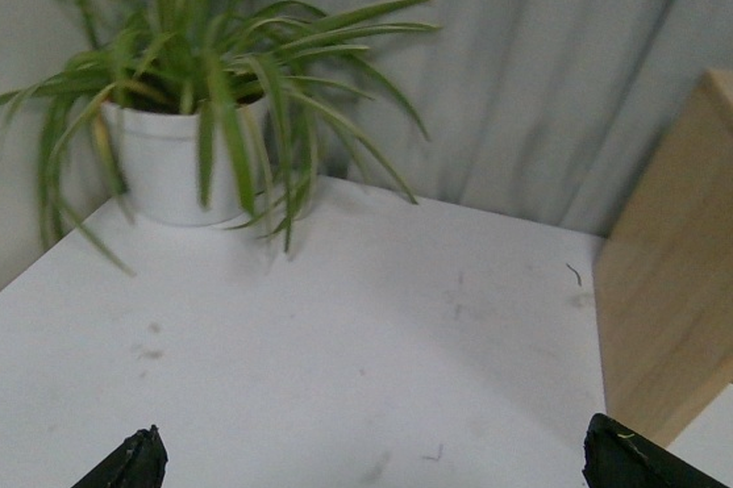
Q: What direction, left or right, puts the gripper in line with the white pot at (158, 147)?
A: left
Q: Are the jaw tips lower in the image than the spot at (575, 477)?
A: no
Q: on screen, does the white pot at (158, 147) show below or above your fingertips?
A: above
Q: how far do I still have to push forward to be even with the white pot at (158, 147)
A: 0.396m
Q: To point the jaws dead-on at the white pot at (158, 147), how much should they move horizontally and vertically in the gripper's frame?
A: 0.144m to the left, 0.038m down
